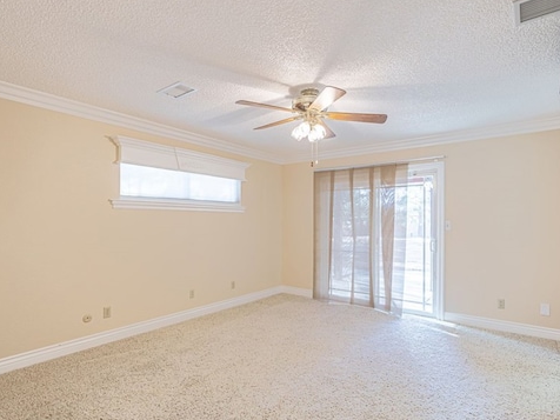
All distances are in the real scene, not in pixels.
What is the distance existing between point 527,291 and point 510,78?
7.77 feet

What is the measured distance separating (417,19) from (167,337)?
354 cm

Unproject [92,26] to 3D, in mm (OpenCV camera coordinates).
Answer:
(-1046, -1028, 1879)

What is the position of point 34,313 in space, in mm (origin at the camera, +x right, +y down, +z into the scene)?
(-2149, 918, 2882)

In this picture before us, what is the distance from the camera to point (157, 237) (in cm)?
379

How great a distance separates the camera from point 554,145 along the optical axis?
126 inches

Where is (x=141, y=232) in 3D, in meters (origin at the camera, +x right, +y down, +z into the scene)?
(-1.54, 0.26, 3.65)

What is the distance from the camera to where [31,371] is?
2706 millimetres

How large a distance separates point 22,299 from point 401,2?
3563mm

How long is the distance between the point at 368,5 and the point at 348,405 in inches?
94.8

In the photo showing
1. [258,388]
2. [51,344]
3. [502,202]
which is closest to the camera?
[258,388]

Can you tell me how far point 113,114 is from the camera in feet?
11.1

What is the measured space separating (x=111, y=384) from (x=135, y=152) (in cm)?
227

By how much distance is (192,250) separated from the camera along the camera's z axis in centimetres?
414

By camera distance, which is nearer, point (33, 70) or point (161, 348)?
point (33, 70)

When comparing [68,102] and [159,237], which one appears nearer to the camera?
[68,102]

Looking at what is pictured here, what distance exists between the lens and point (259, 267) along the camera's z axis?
5.08 metres

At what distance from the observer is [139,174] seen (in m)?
3.68

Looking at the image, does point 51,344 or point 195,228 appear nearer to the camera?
point 51,344

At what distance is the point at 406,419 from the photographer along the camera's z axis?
1905 millimetres

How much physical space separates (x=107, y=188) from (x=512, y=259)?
4492 millimetres

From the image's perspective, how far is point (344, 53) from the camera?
2040mm

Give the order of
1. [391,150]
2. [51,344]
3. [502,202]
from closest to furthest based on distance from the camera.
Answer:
1. [51,344]
2. [502,202]
3. [391,150]
